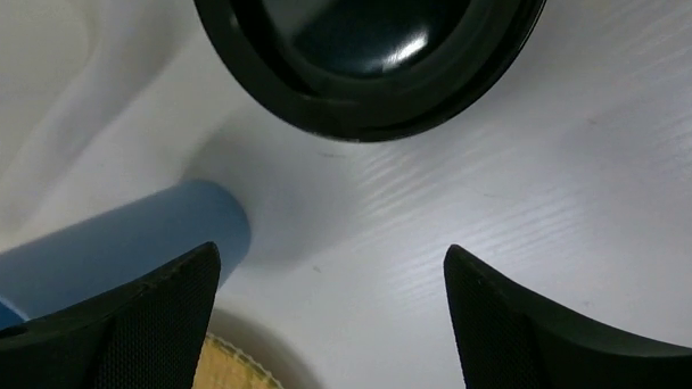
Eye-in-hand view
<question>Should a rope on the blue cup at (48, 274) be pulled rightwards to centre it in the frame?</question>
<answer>yes</answer>
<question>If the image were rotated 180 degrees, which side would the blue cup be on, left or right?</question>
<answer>right</answer>
